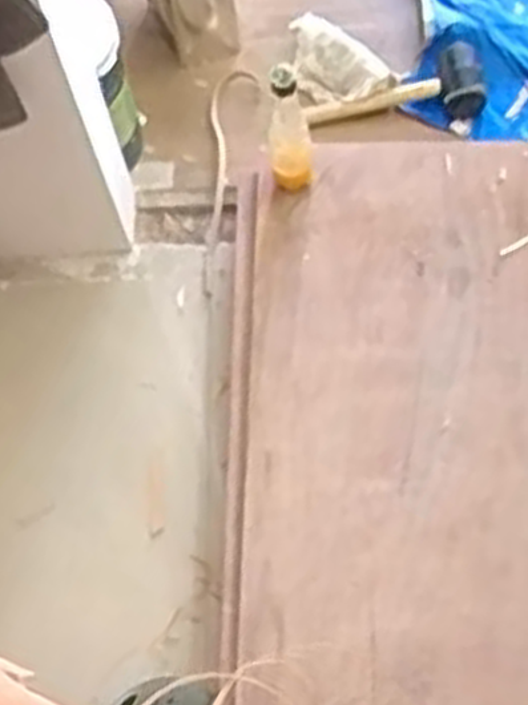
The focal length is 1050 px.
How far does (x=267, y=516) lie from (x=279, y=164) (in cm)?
44.8

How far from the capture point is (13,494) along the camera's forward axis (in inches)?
55.28

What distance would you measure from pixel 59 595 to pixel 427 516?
1.609 feet

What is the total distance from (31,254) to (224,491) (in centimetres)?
45.6

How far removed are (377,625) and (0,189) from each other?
719 millimetres

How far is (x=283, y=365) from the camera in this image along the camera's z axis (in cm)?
132.9

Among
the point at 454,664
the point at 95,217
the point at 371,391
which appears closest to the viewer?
the point at 454,664

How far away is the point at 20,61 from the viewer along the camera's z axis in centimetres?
122.6

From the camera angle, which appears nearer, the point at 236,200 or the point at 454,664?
the point at 454,664

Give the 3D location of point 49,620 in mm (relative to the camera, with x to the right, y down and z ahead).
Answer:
(-273, 342, 1321)

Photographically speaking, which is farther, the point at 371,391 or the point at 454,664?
the point at 371,391

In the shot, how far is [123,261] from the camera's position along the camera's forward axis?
4.984 ft

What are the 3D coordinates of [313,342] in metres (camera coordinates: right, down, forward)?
(0.062, -0.010, 1.328)

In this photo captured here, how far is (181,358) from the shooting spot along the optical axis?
58.00 inches

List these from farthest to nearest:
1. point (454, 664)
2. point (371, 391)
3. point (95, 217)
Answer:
point (95, 217) > point (371, 391) > point (454, 664)

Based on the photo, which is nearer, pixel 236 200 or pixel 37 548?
pixel 37 548

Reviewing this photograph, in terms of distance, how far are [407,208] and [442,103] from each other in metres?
0.24

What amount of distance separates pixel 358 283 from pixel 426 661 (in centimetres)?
49.3

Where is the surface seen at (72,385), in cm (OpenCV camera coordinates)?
(-26.5, 4.9, 148.7)

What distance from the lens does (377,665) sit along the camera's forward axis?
1125 millimetres

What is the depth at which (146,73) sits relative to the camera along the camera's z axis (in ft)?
5.50

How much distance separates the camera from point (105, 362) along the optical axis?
4.912 feet

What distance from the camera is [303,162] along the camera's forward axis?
139.7cm
